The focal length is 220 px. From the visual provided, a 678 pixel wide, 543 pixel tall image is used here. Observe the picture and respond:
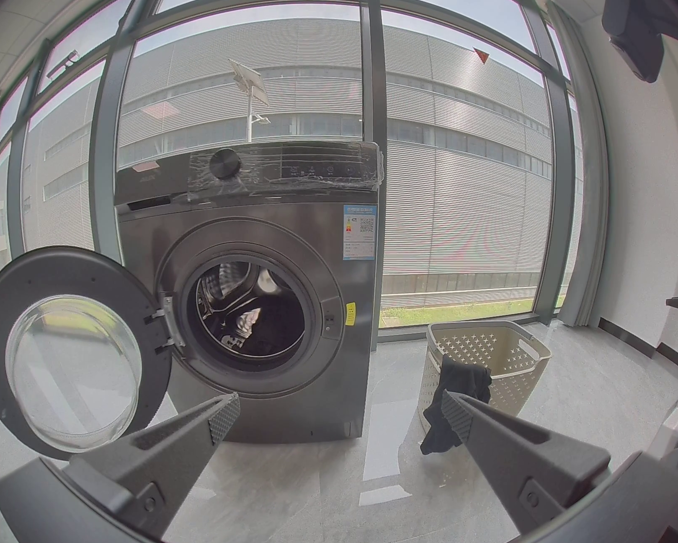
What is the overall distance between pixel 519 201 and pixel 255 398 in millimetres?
1753

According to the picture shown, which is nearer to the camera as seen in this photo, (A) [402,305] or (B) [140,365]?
(B) [140,365]

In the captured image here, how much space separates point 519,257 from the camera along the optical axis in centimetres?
125.6

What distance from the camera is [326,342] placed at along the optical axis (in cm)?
49.0

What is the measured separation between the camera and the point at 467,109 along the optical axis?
98.2 cm

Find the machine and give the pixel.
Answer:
(270, 300)

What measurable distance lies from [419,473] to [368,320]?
1.684 feet

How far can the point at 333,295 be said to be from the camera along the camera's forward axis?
0.462m

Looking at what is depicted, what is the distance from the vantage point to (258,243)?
1.373 feet

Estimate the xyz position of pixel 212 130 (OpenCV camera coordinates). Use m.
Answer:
(-0.628, -0.723, 0.895)

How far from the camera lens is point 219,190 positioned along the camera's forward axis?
14.56 inches

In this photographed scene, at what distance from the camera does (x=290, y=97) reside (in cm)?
91.1

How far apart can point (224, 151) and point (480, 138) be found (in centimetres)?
136.1

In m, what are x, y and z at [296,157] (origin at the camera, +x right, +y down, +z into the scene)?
(-0.079, -0.214, 0.381)

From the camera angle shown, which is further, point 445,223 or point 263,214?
point 445,223

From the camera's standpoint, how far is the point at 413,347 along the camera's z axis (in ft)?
3.747

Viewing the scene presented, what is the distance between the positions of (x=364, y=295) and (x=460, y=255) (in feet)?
3.193

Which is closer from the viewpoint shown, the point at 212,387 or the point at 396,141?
the point at 212,387
